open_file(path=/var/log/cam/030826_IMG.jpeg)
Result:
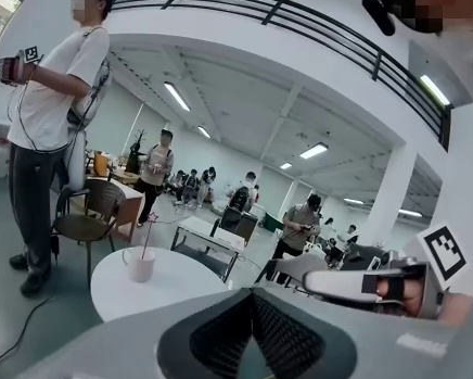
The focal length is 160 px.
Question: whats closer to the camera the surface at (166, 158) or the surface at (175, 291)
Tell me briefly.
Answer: The surface at (175, 291).

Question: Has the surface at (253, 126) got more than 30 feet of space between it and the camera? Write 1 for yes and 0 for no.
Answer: 0

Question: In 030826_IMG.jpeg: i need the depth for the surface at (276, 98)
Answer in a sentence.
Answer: Its depth is about 8.5 feet.

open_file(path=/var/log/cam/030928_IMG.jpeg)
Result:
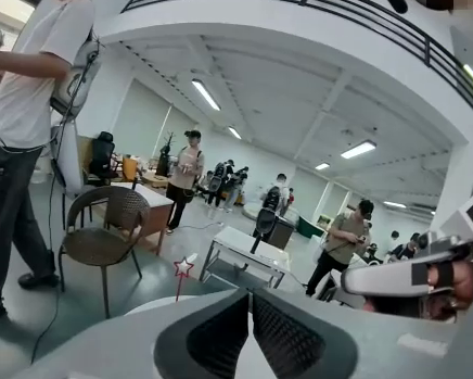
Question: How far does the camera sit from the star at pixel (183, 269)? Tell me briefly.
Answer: Roughly 1.0 feet.

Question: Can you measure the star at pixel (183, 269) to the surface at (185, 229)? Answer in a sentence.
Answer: It comes to 9.6 feet.

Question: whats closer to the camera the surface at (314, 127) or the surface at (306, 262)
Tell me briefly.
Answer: The surface at (314, 127), it seems.

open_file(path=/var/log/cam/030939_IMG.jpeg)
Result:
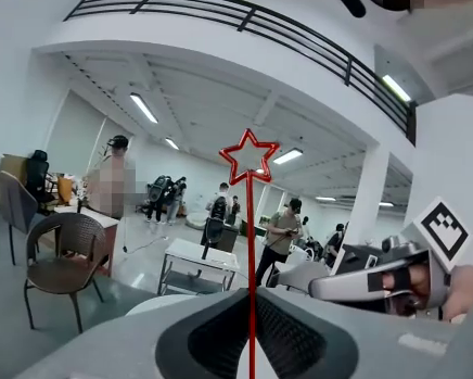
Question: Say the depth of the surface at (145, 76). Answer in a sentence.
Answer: Its depth is about 7.3 feet.

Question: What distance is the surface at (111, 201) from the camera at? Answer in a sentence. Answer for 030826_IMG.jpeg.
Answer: It's 3.9 feet away.

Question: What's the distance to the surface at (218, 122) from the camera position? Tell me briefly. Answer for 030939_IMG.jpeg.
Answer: 11.9 feet from the camera.

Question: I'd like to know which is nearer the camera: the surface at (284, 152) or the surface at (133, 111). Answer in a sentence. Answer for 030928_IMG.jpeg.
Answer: The surface at (133, 111) is nearer.

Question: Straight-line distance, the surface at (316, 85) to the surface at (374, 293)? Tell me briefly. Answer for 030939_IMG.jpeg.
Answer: Estimated: 6.8 feet.

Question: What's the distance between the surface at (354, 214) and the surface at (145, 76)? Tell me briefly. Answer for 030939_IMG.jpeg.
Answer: Roughly 12.0 feet.

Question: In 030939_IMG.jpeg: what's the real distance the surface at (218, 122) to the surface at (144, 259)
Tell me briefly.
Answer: Approximately 10.3 feet.

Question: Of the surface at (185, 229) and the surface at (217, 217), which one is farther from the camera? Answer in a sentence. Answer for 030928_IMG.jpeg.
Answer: That's the surface at (217, 217).

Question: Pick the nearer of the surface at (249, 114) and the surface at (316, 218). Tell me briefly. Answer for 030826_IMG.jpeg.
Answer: Should be the surface at (316, 218).

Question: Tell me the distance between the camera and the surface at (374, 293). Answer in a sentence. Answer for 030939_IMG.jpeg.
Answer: The depth is 0.4 feet.

